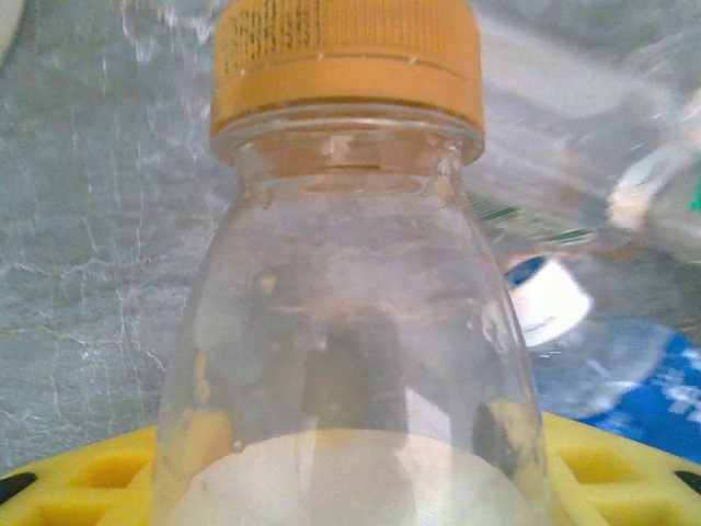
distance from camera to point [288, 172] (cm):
7
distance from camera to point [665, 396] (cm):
13
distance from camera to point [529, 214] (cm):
15
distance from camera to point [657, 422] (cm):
13
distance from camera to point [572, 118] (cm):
20
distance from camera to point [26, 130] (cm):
16
